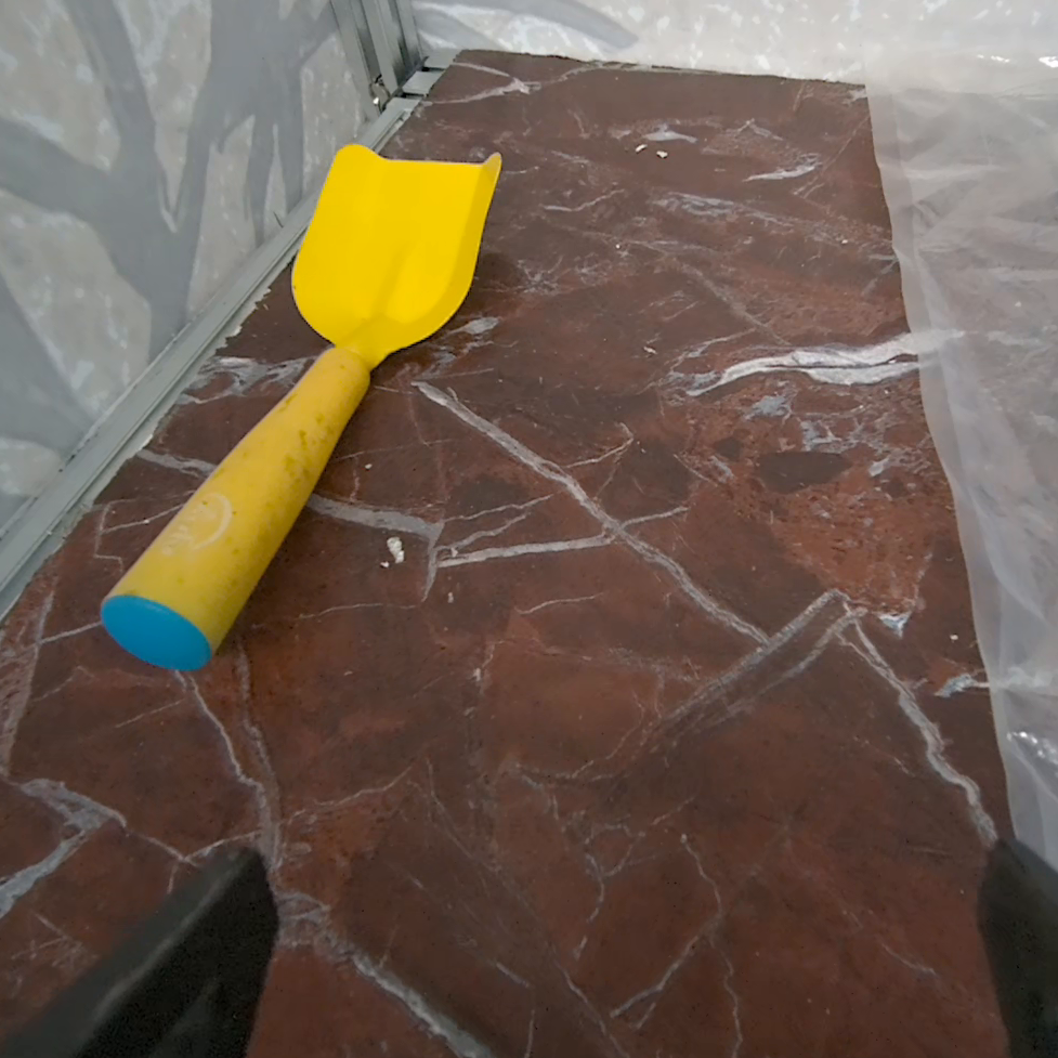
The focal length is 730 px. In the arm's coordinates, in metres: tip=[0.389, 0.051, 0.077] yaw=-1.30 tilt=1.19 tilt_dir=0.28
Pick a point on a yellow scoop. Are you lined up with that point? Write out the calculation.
Yellow scoop: pixel (378, 273)
Where the gripper would land if it went straight down: (635, 971)
Error right in the image ≈ -0.089 m
Error up in the image ≈ 0.191 m
Image right, in the arm's axes = (cos(yaw), sin(yaw)) = (cos(-1.30), sin(-1.30)) = (0.267, -0.964)
Image up, in the arm's axes = (-sin(yaw), cos(yaw)) = (0.964, 0.267)
Move = error right · image right + error up · image up = -0.089 · (0.267, -0.964) + 0.191 · (0.964, 0.267) = (0.160, 0.137) m
New position = tip + move = (0.389, 0.051) + (0.160, 0.137) = (0.549, 0.188) m
Distance to move = √(0.160² + 0.137²) = 0.211 m
Lined up (within 0.02 m)? 0.211 ≥ 0.02, so no
